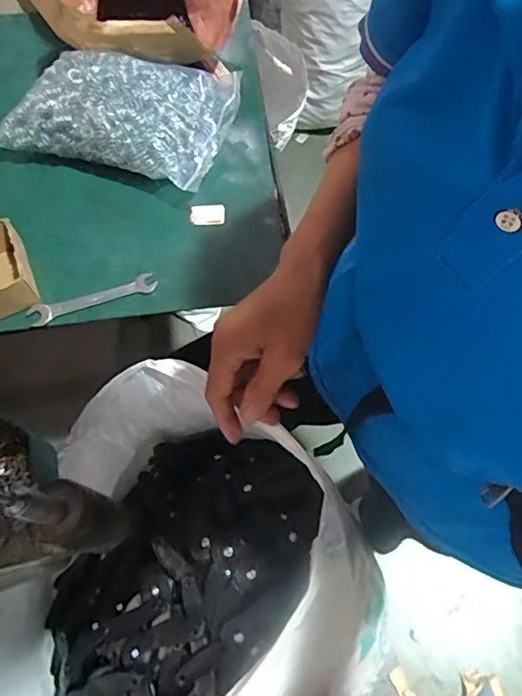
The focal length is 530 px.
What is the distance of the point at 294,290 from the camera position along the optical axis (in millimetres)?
369

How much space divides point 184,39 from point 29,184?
0.307m

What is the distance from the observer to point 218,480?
25.68 inches

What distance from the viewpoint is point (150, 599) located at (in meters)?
0.593

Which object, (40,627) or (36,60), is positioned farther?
(36,60)

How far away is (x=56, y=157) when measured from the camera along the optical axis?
0.664 meters

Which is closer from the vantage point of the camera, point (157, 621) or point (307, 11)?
point (157, 621)

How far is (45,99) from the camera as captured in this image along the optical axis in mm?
615

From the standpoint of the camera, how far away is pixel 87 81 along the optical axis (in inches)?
24.33

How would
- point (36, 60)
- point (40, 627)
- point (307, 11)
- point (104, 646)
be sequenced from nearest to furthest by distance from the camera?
point (104, 646), point (40, 627), point (36, 60), point (307, 11)

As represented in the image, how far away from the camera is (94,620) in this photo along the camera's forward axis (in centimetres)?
59.3

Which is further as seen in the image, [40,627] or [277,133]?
[277,133]

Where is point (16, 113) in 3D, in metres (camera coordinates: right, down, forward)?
(-0.296, -0.285, 0.626)

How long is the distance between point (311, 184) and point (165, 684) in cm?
151.2

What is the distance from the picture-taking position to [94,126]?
0.618m

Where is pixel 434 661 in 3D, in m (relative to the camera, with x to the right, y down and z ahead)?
(0.349, 0.611, 1.155)

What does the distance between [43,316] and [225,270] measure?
0.669ft

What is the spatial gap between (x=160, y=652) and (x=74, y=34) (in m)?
0.800

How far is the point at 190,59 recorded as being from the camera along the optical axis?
0.751 m

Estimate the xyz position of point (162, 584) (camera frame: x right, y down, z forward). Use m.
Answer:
(-0.099, 0.235, 0.596)

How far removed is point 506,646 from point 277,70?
1.223 meters

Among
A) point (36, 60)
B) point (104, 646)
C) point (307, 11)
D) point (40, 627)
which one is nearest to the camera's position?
point (104, 646)

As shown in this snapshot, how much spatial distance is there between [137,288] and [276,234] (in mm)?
176
